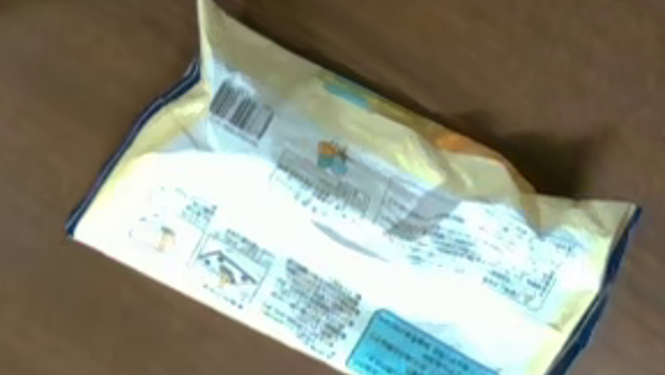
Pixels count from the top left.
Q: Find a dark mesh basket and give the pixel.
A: no dark mesh basket in view
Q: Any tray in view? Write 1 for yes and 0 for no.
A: 0
